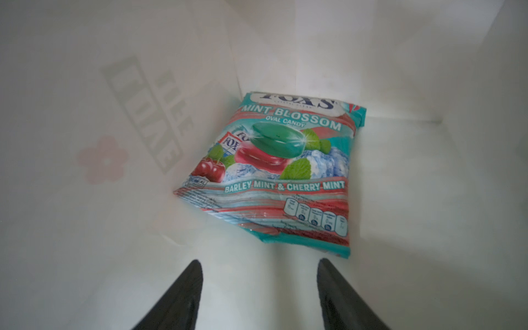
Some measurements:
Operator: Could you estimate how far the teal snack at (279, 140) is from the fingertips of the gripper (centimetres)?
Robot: 12.5 centimetres
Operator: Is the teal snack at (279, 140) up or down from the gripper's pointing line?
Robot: up
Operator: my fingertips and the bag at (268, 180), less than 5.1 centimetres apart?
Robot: no
